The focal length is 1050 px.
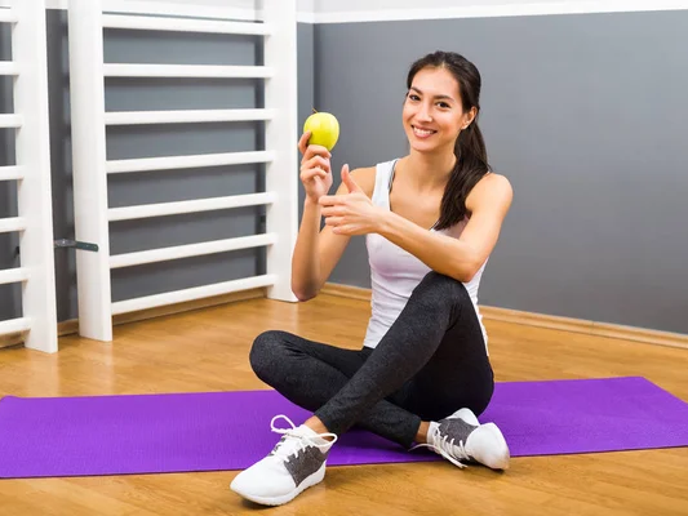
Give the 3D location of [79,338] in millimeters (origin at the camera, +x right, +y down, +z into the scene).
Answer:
(-785, 239, 3130)

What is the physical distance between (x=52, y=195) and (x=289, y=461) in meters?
1.56

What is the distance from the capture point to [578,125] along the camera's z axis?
10.7 ft

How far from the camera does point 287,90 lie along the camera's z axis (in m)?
3.62

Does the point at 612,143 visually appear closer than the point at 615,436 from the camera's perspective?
No

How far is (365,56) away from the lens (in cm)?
376

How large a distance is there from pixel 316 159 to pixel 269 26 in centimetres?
175

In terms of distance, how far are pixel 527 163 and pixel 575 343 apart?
617 mm

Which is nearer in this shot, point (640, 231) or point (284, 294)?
point (640, 231)

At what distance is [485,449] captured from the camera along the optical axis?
2.01 metres

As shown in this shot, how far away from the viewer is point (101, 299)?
10.1 ft

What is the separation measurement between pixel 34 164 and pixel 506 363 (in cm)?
141

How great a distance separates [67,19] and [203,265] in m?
0.95

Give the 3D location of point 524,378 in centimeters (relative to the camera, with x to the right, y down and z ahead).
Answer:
(47, 32, 275)

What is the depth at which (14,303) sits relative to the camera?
3035mm

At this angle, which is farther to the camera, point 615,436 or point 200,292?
point 200,292

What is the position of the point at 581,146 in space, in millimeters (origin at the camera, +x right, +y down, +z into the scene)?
(736, -346, 3266)

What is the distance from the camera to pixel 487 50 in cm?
344

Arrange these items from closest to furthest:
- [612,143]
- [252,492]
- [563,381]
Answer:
1. [252,492]
2. [563,381]
3. [612,143]

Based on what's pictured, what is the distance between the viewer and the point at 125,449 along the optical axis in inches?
83.7

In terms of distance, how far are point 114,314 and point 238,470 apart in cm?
134

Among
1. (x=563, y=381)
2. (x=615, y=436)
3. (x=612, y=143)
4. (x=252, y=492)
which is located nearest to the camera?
(x=252, y=492)

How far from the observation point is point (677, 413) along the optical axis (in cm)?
244
